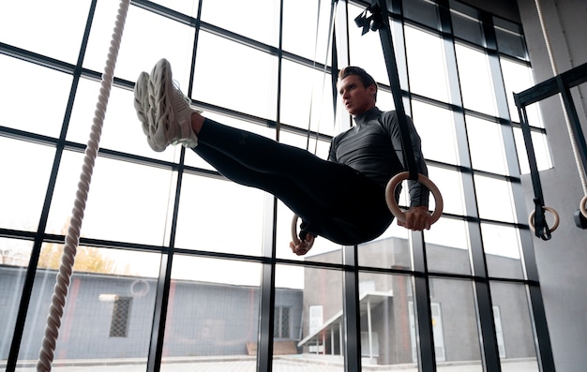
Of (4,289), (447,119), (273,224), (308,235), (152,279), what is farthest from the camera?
(447,119)

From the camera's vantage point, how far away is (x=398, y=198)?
5.37ft

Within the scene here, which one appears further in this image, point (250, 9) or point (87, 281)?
point (250, 9)

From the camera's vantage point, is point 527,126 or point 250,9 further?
point 250,9

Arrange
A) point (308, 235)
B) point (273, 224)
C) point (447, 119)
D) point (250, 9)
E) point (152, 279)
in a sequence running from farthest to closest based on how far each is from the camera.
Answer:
1. point (447, 119)
2. point (250, 9)
3. point (273, 224)
4. point (152, 279)
5. point (308, 235)

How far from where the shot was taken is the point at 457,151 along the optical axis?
4699 millimetres

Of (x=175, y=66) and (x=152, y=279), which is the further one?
(x=175, y=66)

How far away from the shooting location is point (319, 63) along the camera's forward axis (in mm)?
4023

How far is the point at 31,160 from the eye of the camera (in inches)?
100

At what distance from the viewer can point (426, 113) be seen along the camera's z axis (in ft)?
15.3

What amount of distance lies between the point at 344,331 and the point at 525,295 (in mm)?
2460

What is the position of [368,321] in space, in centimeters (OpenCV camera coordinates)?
(68, 122, 358)

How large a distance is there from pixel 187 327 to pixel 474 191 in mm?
3408

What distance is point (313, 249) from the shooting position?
139 inches

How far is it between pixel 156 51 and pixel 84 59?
0.54 metres

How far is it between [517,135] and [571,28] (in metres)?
1.38

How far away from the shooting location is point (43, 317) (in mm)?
2389

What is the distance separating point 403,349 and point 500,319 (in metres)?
1.32

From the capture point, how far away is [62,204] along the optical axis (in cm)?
258

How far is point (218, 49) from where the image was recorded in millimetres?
3473

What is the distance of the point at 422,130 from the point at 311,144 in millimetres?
1593

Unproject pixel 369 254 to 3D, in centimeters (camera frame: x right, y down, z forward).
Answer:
(73, 65, 378)

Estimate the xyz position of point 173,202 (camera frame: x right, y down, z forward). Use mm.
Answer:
(-864, 122, 2873)
